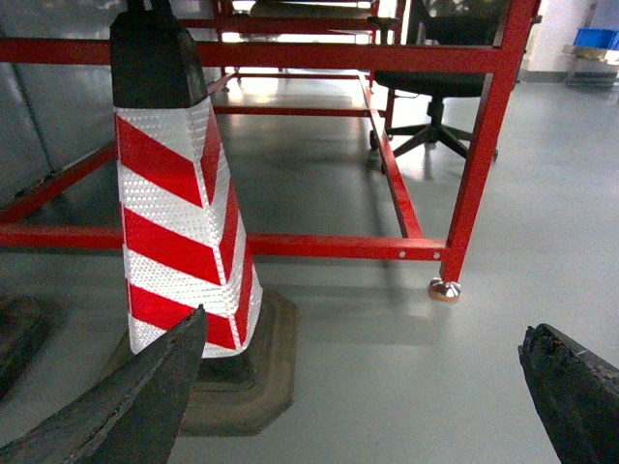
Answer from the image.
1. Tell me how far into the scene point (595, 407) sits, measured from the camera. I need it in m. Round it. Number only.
0.07
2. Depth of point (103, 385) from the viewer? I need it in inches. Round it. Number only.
3
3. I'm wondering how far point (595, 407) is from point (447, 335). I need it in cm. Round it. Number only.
86
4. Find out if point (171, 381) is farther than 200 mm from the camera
No
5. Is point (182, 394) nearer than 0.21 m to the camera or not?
Yes
